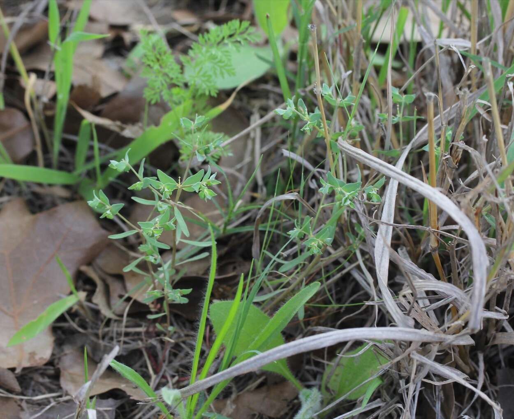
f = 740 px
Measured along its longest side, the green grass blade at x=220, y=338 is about 3.9 in.
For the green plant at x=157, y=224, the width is 2.7 in.
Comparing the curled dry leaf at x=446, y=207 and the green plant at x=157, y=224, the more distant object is the green plant.
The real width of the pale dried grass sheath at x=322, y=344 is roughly 0.3 in.
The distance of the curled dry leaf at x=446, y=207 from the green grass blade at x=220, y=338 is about 7.0 in.
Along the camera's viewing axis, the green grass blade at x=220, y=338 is 20.1 in out.
